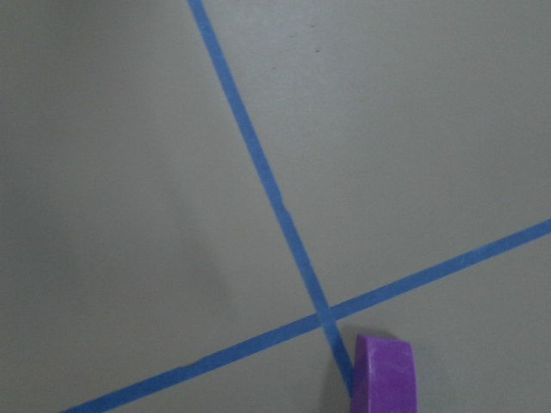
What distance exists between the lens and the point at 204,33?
0.998 feet

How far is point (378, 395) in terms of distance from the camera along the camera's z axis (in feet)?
0.793

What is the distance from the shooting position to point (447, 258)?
11.49 inches

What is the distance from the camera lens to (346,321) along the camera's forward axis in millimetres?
278

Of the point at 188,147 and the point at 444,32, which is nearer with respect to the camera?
the point at 188,147

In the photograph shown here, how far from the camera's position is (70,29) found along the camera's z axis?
296 millimetres

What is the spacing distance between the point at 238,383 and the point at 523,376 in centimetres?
20.0

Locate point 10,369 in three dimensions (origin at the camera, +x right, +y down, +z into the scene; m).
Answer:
(-0.170, 0.103, 0.256)

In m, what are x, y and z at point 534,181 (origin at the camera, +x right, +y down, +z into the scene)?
(0.199, -0.021, 0.308)

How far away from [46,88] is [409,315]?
0.306m

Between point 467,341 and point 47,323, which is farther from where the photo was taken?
point 467,341

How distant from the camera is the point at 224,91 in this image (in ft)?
0.978

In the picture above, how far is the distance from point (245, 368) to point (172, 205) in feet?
0.401

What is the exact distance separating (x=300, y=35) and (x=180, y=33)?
9.1 centimetres

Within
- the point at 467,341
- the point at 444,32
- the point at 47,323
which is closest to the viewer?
the point at 47,323

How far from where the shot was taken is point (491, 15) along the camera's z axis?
1.076ft

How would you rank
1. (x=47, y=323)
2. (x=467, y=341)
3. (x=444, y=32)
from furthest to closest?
(x=444, y=32) → (x=467, y=341) → (x=47, y=323)

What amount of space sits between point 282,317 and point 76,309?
0.452ft

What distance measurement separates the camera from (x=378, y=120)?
1.001ft

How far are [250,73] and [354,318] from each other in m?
0.195

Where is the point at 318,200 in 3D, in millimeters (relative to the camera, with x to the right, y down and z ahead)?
(31, -6, 291)

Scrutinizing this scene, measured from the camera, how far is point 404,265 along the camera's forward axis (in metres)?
0.288

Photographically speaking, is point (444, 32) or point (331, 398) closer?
point (331, 398)
